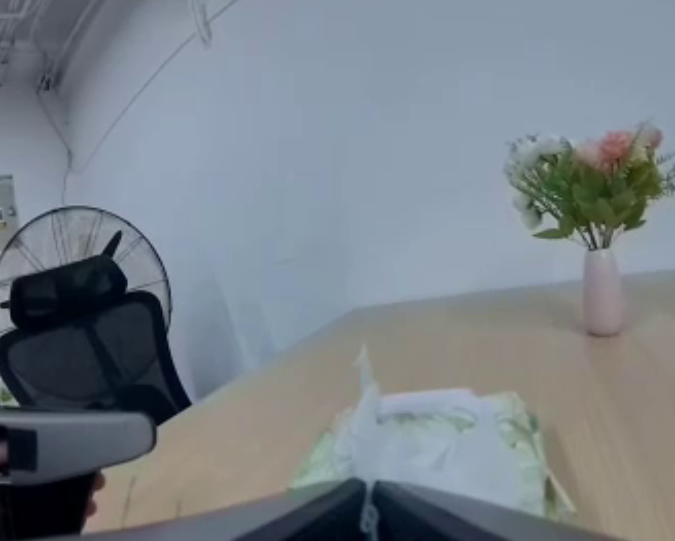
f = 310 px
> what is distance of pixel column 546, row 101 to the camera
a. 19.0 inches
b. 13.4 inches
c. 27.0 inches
c
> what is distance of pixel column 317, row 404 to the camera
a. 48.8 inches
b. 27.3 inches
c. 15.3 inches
c
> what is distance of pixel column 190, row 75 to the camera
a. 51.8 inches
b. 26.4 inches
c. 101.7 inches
a
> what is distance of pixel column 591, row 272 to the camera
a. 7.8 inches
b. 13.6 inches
b
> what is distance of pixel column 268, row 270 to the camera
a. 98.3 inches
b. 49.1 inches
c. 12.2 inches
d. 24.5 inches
b
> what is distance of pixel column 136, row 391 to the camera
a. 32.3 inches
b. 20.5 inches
a
